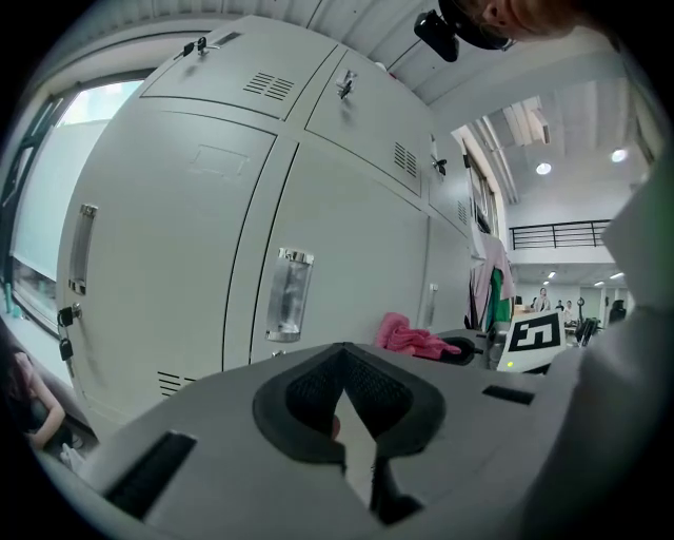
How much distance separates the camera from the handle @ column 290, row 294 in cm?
18.0

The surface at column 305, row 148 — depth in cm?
18.5

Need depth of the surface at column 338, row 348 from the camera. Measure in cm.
9.9

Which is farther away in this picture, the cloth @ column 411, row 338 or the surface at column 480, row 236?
surface at column 480, row 236

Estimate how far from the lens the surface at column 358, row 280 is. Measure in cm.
22.5

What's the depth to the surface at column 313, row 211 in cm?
19.2

